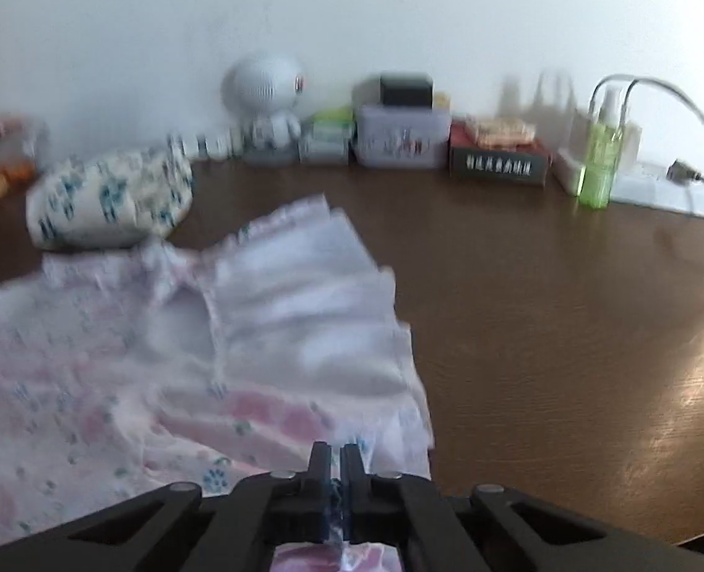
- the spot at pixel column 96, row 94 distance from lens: 0.570 metres
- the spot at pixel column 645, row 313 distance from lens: 0.282 metres
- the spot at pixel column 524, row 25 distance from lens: 0.452 metres
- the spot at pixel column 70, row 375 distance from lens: 0.228 metres
